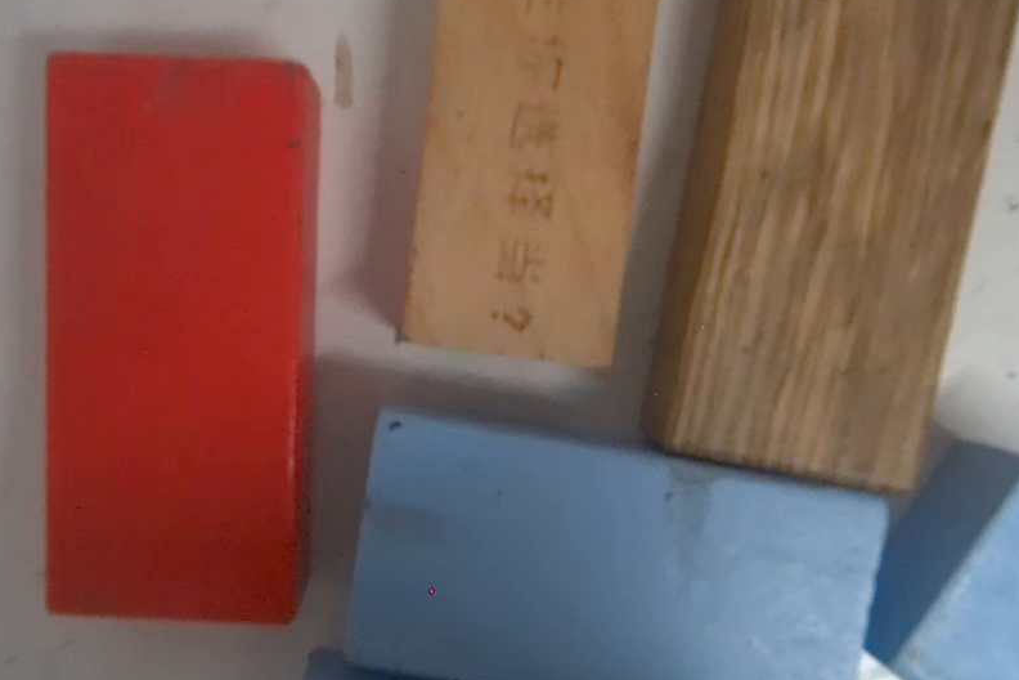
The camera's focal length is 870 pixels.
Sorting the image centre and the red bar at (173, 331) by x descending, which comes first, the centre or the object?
the centre
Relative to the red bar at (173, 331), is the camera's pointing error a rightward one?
yes
